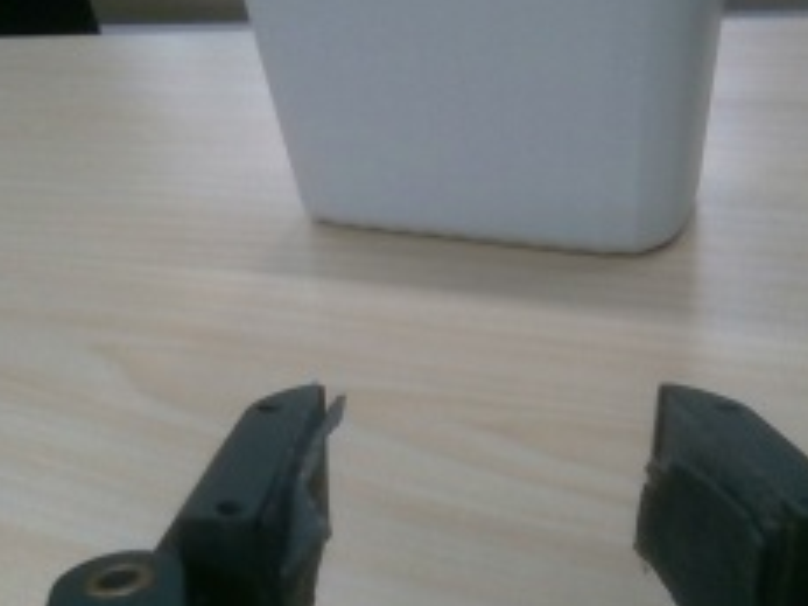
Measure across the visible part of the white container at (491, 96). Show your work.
Real span ~ 13.8 cm
Edges: (278, 112), (704, 112)
Apparent span = 704 - 278 = 426 px
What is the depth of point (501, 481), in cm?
18.4
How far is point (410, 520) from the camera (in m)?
0.179
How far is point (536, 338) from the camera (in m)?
0.224
